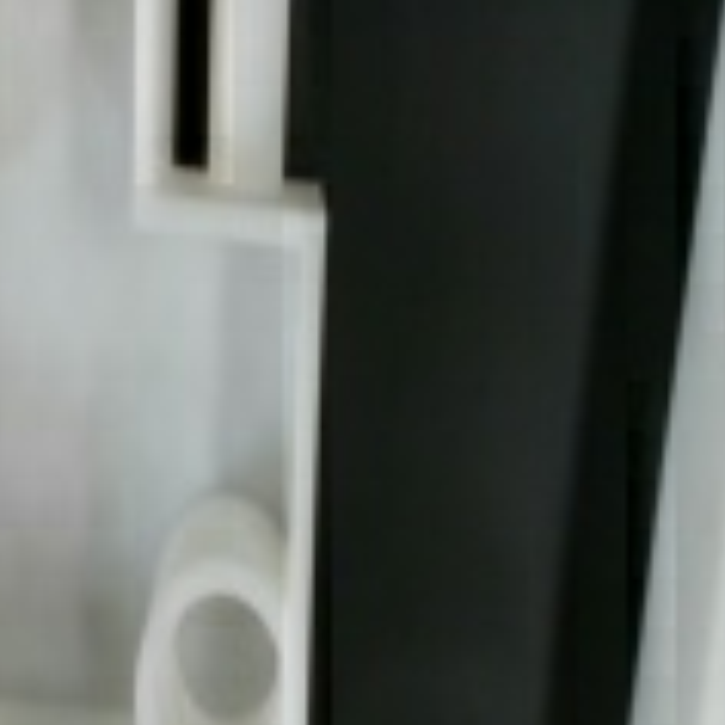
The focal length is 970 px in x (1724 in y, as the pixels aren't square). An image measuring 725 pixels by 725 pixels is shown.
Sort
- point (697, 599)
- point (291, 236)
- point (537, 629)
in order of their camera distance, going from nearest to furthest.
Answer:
point (291, 236) < point (697, 599) < point (537, 629)

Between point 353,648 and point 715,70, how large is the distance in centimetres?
10.1

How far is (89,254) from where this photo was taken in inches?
7.78

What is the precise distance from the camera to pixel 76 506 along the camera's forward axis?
20.3 cm

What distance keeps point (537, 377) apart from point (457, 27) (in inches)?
1.78

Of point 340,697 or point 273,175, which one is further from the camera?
point 340,697

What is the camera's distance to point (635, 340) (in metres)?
0.212

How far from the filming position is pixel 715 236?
0.655 feet

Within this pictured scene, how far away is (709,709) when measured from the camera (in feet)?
0.626

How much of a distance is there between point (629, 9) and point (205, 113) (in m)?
0.087

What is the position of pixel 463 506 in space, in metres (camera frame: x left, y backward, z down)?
(-0.022, -0.212, 0.018)

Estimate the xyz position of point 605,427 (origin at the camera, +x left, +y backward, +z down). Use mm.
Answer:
(-52, -213, 8)

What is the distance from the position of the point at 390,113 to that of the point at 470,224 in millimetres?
21

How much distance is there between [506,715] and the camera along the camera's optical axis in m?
0.218

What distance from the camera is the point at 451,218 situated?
0.205m

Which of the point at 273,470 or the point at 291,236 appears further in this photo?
the point at 273,470

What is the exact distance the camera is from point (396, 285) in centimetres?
20.6

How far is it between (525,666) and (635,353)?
0.045 meters

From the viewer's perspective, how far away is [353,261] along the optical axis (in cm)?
20.5

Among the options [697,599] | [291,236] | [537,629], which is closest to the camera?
[291,236]

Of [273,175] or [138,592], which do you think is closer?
[273,175]

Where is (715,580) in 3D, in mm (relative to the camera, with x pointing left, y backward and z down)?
(-67, -189, 23)
